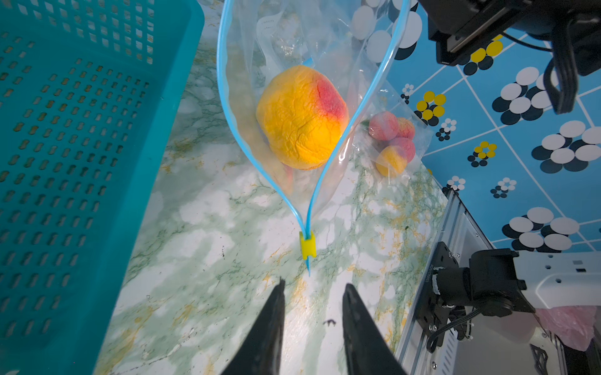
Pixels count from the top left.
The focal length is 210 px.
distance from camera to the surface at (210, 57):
35.0 cm
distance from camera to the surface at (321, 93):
15.3 cm
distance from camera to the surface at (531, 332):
58.2 cm
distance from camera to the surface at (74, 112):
22.9 cm
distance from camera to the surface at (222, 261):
25.2 cm
